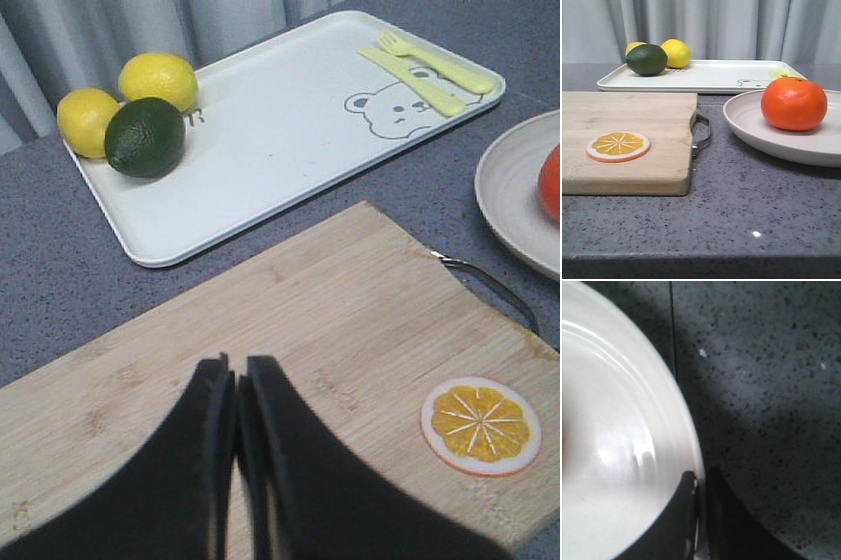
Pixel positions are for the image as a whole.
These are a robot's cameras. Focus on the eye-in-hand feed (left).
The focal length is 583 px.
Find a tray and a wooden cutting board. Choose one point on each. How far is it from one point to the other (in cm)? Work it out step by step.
Tray: at (294, 130), depth ≈ 56.5 cm
Wooden cutting board: at (331, 322), depth ≈ 38.0 cm
Offset across the image ≈ 16.6 cm
Depth offset = 56.5 − 38.0 = 18.5 cm
Straight-line distance = √(offset across the image² + depth offset²) = √(16.6² + 18.5²) = 24.9 cm
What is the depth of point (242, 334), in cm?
38.7
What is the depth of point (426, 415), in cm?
32.1
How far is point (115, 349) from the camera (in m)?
0.397
